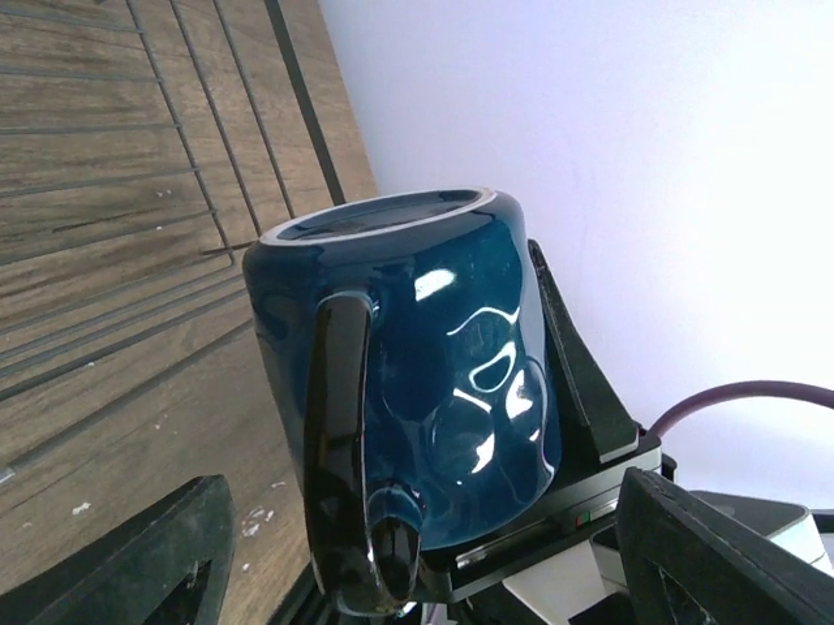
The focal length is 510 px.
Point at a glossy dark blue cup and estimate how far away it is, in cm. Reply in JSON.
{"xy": [398, 305], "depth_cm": 11.9}
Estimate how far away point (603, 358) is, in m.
0.690
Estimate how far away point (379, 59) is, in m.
0.658
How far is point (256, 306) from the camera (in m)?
0.138
